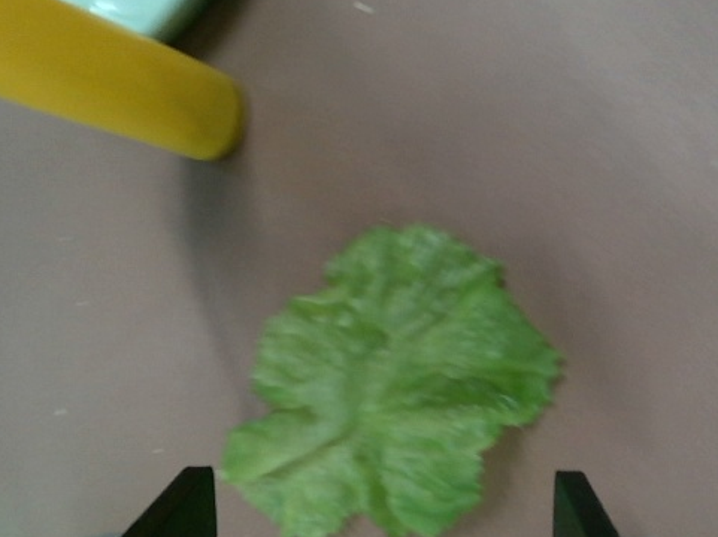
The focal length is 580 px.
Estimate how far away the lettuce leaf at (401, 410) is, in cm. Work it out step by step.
Physical span ≈ 11.0 cm
Endpoints: (288, 303), (482, 487)
Apparent span = √((482 − 288)² + (487 − 303)²) = 267 px
Distance = focal length × physical span / apparent span = 580 × 11.0 / 267 = 23.9 cm
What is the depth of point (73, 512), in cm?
33.1
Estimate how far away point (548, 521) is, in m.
0.207
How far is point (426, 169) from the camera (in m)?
0.241
